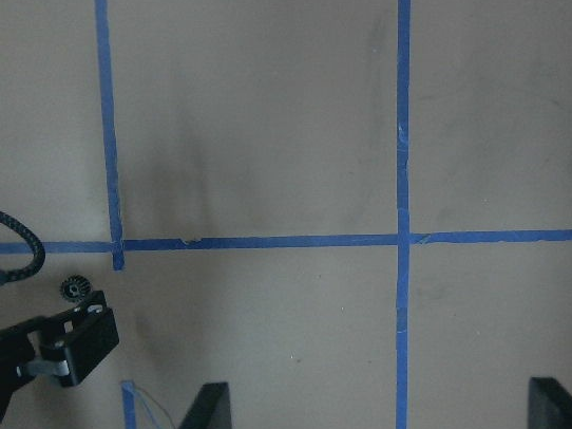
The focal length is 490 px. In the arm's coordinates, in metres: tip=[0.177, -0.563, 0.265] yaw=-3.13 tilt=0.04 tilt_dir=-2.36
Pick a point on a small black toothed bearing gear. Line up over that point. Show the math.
Small black toothed bearing gear: at (76, 287)
Going straight down, the gripper lands at: (345, 256)
Offset right in the image: about -0.232 m
Offset up in the image: about -0.020 m
Image right, in the arm's axes = (cos(yaw), sin(yaw)) = (cos(-3.13), sin(-3.13)) = (-1.000, -0.012)
Image up, in the arm's axes = (-sin(yaw), cos(yaw)) = (0.012, -1.000)
Move = offset right * image right + offset up * image up = -0.232 * (-1.000, -0.012) + (-0.020) * (0.012, -1.000) = (0.232, 0.023) m
Target = tip + move = (0.177, -0.563) + (0.232, 0.023) = (0.409, -0.540) m
Distance to move = sqrt(0.232^2 + 0.023^2) = 0.233 m
Lined up already (within 0.02 m)? 0.233 >= 0.02, so no
